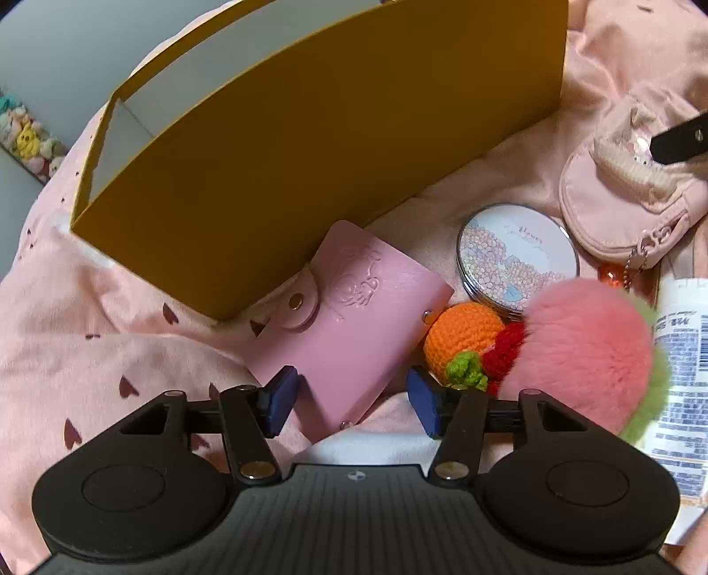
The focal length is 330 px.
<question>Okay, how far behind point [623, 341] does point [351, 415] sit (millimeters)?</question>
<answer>59</answer>
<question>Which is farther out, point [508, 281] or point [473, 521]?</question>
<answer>point [508, 281]</answer>
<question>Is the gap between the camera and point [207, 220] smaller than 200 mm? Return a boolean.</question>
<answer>True</answer>
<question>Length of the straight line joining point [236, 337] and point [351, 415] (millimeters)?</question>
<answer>88</answer>
